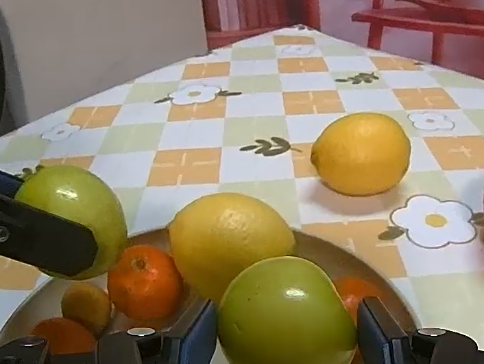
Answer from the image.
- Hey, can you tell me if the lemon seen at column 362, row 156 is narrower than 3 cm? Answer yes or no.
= no
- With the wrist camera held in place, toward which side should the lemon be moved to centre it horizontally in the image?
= left
